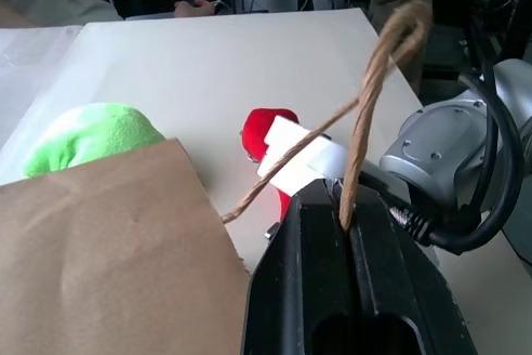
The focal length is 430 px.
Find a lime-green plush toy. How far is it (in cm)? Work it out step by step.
Position in the image: (97, 130)
Opposite edges: (33, 148), (145, 117)
Size in pixels = √((145 − 33)² + (148 − 117)²) = 116 px
True size ≈ 7.8 cm
Distance = focal length × true size ÷ size in pixels = 430 × 7.8 ÷ 116 = 28.9 cm
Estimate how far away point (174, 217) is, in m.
0.14
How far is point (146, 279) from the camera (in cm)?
12.4
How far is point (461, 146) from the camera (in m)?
0.21
